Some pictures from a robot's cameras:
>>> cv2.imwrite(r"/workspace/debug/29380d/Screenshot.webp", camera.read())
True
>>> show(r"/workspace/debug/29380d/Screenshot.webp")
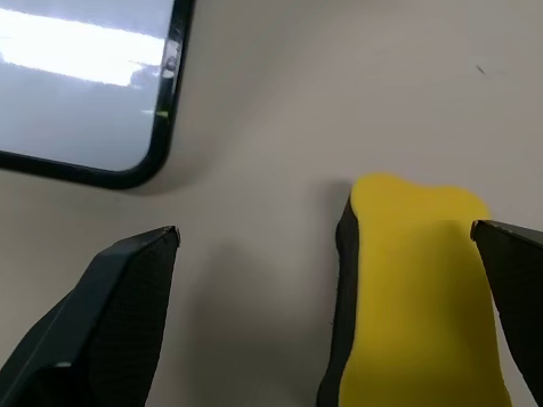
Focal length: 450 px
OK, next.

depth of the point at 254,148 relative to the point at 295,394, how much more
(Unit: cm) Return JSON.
{"estimate_cm": 3.0}

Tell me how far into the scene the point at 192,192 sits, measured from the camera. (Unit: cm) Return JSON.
{"estimate_cm": 12.9}

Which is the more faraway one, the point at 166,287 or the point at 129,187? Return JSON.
{"estimate": "point at 129,187"}

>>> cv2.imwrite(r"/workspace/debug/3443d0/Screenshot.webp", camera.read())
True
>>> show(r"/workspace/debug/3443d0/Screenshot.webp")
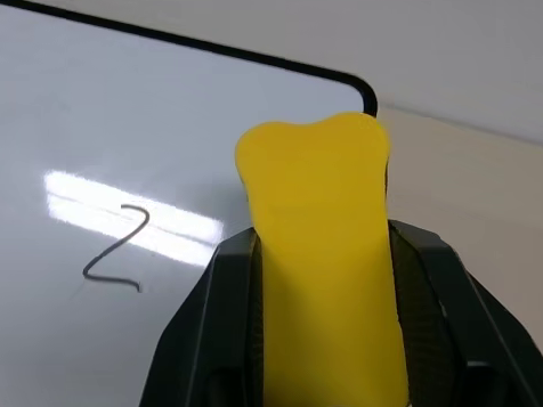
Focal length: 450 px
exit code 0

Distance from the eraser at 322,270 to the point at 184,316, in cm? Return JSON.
{"estimate_cm": 3.3}

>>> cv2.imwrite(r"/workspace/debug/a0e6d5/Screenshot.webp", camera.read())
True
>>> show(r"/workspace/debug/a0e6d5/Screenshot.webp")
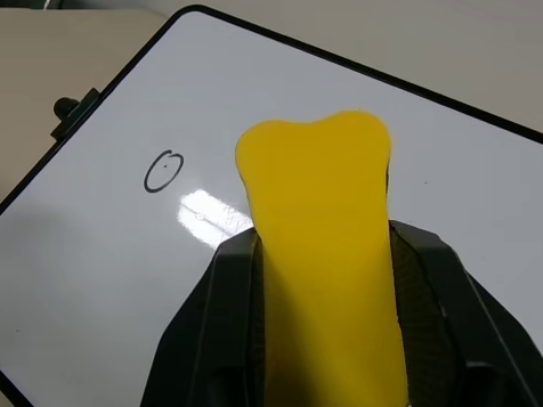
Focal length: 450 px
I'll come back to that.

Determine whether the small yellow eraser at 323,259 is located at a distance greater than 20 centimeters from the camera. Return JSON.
{"estimate": false}

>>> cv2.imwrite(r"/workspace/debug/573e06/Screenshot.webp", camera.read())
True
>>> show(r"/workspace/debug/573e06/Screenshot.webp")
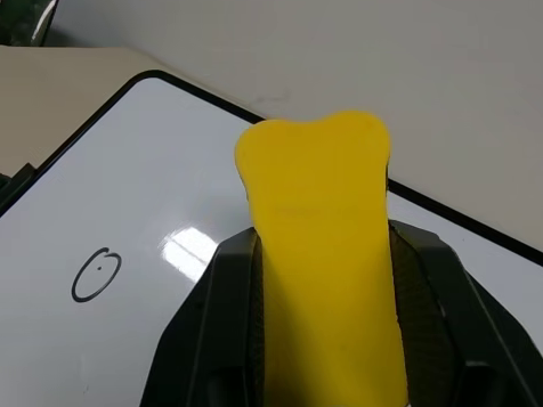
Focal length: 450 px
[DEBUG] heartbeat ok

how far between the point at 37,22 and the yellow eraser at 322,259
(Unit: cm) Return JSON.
{"estimate_cm": 83.5}

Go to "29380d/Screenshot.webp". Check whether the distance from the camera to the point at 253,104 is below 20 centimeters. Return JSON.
{"estimate": true}

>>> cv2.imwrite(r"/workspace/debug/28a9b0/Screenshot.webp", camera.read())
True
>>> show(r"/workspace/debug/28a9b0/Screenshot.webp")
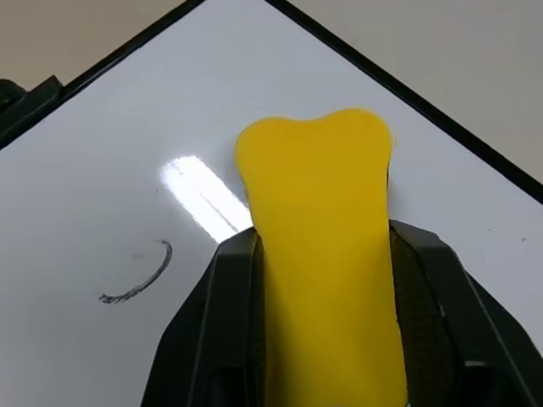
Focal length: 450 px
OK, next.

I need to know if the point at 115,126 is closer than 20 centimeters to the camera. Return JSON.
{"estimate": true}

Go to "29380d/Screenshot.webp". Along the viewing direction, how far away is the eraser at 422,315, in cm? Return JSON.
{"estimate_cm": 9.9}

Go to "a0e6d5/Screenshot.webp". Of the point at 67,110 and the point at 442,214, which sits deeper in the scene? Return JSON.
{"estimate": "point at 67,110"}

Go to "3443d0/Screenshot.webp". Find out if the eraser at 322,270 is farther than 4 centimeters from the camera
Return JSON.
{"estimate": true}

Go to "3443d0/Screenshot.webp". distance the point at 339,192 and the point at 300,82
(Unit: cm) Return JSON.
{"estimate_cm": 8.8}

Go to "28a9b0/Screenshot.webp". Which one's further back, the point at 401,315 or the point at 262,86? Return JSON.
{"estimate": "point at 262,86"}

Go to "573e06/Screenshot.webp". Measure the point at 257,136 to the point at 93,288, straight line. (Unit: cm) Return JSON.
{"estimate_cm": 10.1}

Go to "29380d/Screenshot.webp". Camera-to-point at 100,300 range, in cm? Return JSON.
{"estimate_cm": 6.7}

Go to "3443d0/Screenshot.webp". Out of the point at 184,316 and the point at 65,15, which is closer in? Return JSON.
{"estimate": "point at 184,316"}

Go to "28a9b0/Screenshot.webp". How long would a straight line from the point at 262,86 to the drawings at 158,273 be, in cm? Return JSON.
{"estimate_cm": 6.3}

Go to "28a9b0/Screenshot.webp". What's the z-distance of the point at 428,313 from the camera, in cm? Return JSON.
{"estimate_cm": 7.2}

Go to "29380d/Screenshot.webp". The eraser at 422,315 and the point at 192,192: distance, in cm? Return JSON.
{"estimate_cm": 6.9}

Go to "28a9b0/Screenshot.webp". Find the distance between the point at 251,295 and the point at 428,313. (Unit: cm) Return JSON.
{"estimate_cm": 2.9}

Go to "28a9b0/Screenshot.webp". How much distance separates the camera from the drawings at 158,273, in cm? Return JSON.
{"estimate_cm": 11.8}

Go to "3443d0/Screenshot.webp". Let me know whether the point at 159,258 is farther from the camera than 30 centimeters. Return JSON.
{"estimate": false}

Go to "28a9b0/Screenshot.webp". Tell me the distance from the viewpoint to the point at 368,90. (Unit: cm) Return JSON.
{"estimate_cm": 13.2}

